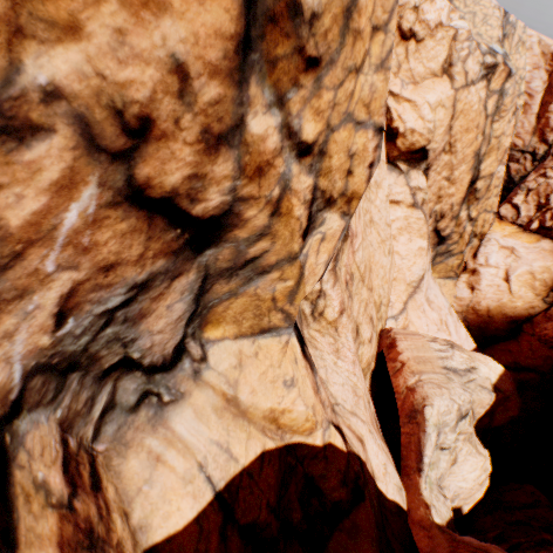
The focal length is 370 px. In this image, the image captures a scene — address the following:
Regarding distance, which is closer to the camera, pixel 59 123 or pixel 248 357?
pixel 59 123

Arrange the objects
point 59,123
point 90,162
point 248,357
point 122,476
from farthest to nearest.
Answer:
point 248,357 > point 122,476 > point 90,162 > point 59,123

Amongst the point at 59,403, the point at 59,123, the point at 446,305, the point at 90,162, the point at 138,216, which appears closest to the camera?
the point at 59,123

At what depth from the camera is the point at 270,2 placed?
5.08 m

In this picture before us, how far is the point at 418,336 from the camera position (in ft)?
61.7

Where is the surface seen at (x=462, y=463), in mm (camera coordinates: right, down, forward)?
(7496, 7501, 15411)

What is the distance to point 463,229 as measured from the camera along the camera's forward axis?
30.7 m

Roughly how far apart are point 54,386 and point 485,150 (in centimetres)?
2978

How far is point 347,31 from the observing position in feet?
20.9

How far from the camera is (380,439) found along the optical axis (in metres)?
13.8

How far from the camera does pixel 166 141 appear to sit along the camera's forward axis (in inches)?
204

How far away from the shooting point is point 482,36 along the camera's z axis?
77.0 ft

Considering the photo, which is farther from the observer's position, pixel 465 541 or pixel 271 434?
pixel 465 541

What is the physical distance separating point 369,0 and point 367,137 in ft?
9.02

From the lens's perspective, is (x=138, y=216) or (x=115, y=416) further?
(x=115, y=416)

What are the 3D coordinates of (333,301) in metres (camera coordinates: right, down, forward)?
(2.17, 0.93, 14.30)

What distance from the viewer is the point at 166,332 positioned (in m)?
8.16

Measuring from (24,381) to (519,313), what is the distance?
35519 millimetres

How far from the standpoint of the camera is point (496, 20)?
2418cm

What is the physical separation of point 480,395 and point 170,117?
18.0 meters

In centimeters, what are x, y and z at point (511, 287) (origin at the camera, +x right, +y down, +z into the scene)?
(1985, 89, 3139)

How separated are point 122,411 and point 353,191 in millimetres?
7179

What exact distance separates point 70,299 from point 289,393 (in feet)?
19.8
